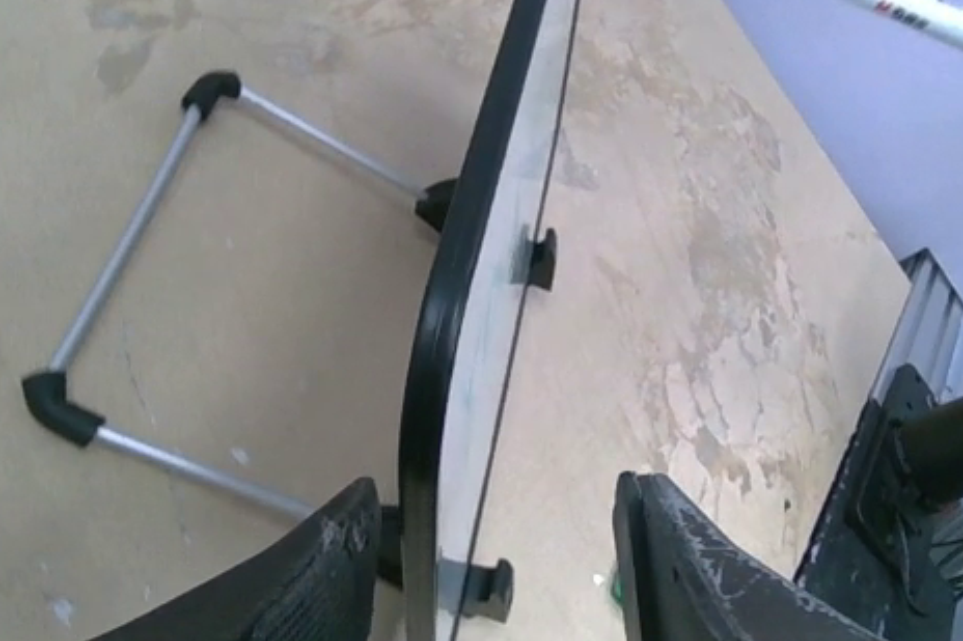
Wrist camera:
Where is the marker located at (949, 23) left-right relative to the gripper fingers, and how far? -> right by 4.4 inches
how far ahead of the gripper tips is the marker located at (949, 23) along its axis -> 5.7 inches
